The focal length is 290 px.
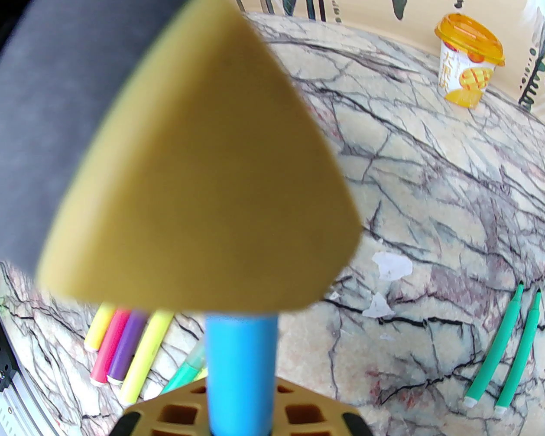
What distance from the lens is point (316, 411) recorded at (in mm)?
66

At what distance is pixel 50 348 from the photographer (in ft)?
0.705

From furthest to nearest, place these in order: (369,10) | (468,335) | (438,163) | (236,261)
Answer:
(369,10) → (438,163) → (468,335) → (236,261)

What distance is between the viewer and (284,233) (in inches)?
1.43

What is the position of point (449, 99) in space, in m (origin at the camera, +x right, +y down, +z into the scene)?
(0.235, -0.153, 0.299)

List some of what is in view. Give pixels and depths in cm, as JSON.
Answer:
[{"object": "blue plastic marker", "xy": [241, 373], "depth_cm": 4.8}]

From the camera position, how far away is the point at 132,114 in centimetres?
2.5

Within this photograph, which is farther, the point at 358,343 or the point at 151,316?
the point at 151,316

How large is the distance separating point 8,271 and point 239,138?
0.446 m

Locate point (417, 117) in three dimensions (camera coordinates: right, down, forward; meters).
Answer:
(0.174, -0.117, 0.293)

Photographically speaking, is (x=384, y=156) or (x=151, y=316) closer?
(x=151, y=316)

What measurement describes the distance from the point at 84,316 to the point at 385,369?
10.89 inches

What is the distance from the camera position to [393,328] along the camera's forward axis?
0.647ft

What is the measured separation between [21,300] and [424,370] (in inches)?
17.31

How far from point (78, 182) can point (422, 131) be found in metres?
0.333

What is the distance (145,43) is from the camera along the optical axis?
0.081ft

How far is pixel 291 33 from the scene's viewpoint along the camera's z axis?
1.370 feet

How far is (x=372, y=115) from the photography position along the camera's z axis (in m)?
0.300
